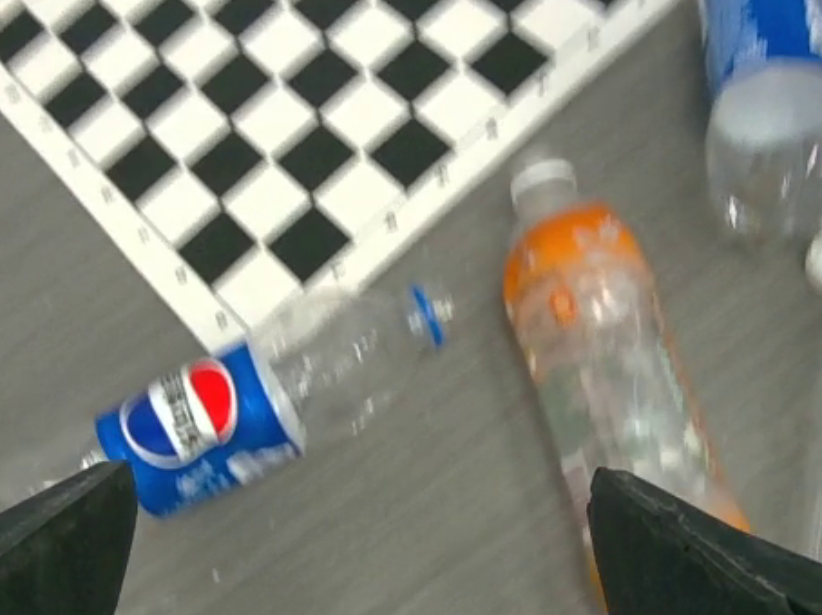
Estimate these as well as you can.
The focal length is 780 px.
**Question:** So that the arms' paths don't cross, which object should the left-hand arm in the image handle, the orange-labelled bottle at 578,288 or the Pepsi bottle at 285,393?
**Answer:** The Pepsi bottle

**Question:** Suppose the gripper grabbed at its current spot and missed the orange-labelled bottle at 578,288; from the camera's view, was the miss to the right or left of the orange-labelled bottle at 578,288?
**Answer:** Left

